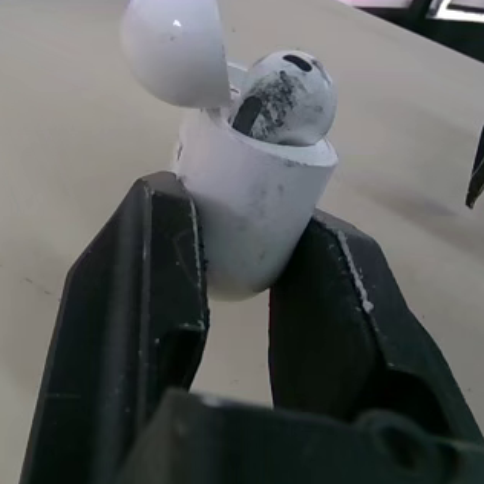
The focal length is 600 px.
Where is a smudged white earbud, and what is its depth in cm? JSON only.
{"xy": [285, 100], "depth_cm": 7.7}
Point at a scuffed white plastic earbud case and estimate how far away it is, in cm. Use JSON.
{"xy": [255, 184], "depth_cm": 7.6}
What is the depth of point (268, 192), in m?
0.08
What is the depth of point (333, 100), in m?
0.08
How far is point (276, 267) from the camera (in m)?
0.08
